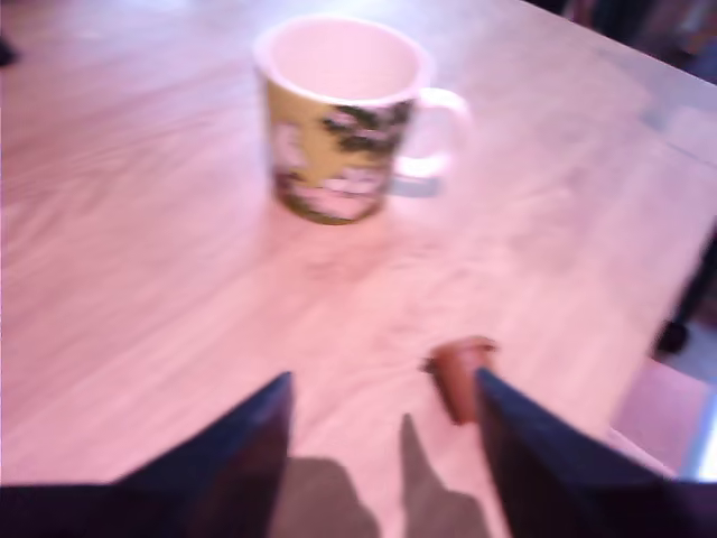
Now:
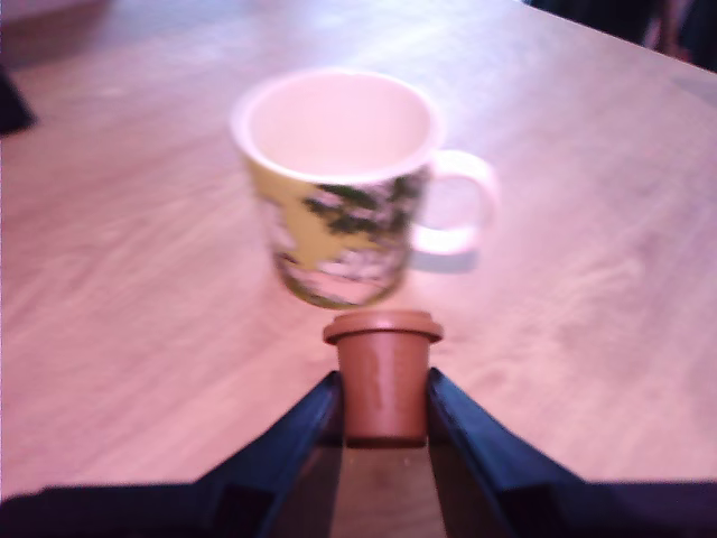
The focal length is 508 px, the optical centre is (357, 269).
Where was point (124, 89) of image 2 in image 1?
[100, 32]
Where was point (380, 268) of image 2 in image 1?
[373, 185]
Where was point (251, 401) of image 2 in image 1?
[268, 293]
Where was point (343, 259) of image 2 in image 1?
[345, 176]
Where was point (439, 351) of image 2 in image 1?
[417, 255]
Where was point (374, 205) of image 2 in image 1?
[379, 126]
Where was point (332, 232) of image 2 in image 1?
[340, 150]
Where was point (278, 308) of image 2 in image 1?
[279, 224]
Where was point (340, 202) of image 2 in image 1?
[352, 122]
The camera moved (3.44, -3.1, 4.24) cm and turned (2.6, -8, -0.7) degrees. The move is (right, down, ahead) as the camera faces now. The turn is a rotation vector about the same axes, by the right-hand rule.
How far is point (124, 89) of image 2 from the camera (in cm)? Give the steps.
Match in image 1: (100, 32)
Lens distortion: small
Without the rotation = (100, 32) rotated by (-2.6, 8, 0.7) degrees = (190, 69)
Shift in x = 190 - 124 = 66 px
Pixels from centre = 190 - 357 = -167 px
Depth = (focal length * move right - pixels from centre * move ahead) / shift = (508 * 3.44 - (-167) * 4.24) / 66 = (1747.52 - (-708.08)) / 66 = 2455.6 / 66 = 37.2 cm
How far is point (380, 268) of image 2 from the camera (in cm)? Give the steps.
Match in image 1: (373, 185)
Lens distortion: small
Without the rotation = (373, 185) rotated by (-2.6, 8, 0.7) degrees = (445, 208)
Shift in x = 445 - 380 = 65 px
Pixels from centre = 445 - 357 = 88 px
Depth = (focal length * move right - pixels from centre * move ahead) / shift = (508 * 3.44 - 88 * 4.24) / 65 = (1747.52 - 373.12) / 65 = 1374.4 / 65 = 21.1 cm
